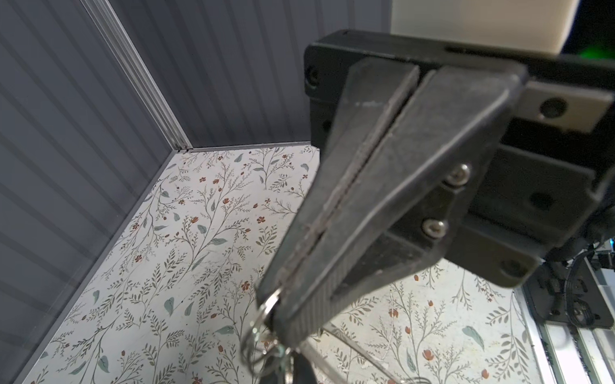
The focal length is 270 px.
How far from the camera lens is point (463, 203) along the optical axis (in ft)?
0.302

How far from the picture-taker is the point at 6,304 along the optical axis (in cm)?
40.0

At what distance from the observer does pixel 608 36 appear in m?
0.142

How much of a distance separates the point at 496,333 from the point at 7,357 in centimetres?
73.6

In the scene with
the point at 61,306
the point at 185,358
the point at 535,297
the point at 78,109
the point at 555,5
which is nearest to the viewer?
the point at 555,5

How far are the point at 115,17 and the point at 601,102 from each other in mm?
775

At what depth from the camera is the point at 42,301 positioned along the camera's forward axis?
1.472 feet

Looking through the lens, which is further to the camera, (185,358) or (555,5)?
(185,358)

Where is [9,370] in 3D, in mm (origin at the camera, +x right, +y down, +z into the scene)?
(-502, 281, 398)

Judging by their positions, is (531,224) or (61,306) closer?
(531,224)

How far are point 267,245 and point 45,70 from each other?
504 millimetres

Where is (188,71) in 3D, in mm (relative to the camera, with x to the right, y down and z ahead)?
(-287, -266, 643)

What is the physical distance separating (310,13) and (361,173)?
544 millimetres

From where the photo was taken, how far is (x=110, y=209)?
587 millimetres

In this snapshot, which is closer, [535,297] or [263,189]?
[535,297]

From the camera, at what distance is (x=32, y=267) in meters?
0.436

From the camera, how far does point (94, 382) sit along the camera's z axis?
0.364m

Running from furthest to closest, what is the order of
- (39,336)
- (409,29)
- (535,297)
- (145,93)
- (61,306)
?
(145,93)
(61,306)
(39,336)
(535,297)
(409,29)

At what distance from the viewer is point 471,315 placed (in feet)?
1.149

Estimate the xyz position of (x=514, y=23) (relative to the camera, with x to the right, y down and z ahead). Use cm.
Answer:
(6.2, -4.7, 9.0)

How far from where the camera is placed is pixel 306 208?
0.070 m

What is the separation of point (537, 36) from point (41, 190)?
0.665 metres

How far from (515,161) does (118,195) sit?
0.726 metres
